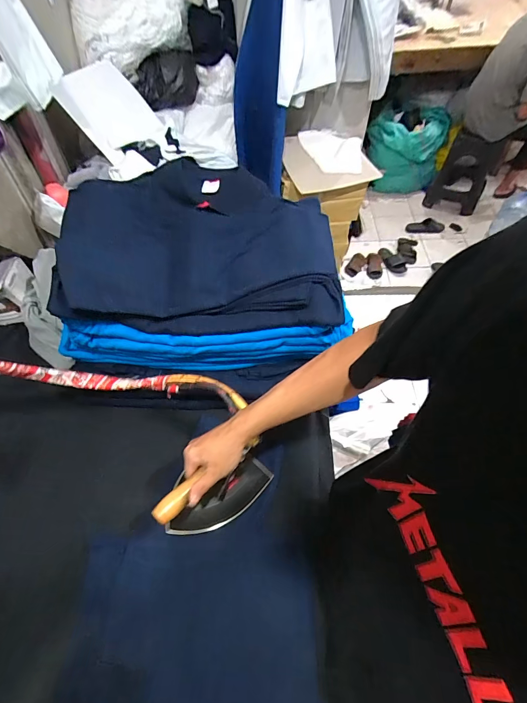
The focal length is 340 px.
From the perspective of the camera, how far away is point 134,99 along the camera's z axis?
109.1 centimetres

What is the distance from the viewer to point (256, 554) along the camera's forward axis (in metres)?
0.535

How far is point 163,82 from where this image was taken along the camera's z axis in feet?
3.842

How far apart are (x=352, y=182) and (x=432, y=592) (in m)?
1.394

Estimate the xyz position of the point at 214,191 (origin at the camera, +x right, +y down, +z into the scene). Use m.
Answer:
(-0.097, -0.284, 0.694)

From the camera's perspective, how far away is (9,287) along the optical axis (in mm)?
823

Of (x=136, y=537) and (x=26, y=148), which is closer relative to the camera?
(x=136, y=537)

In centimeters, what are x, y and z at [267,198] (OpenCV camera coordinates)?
(0.3, -28.9, 74.5)

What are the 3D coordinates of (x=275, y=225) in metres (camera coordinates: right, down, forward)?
(0.019, -0.230, 0.721)

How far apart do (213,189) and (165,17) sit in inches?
30.38

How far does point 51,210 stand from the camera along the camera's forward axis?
2.801 feet

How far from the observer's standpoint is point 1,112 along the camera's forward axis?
28.67 inches

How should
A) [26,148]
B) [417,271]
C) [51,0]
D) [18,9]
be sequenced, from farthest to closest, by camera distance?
[417,271] > [51,0] > [26,148] > [18,9]

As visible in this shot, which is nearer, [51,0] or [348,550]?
[348,550]

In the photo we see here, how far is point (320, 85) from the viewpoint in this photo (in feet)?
4.286

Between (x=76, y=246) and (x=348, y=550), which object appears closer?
(x=348, y=550)

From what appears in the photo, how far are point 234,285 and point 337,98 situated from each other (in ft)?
3.822

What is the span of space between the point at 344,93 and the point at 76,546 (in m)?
1.685

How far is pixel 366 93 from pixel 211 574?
5.620 ft

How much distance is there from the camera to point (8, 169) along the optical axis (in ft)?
2.675

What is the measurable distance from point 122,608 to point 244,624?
0.198m

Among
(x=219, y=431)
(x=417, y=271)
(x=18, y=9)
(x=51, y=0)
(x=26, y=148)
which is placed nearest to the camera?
(x=219, y=431)

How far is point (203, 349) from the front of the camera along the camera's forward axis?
2.103 feet
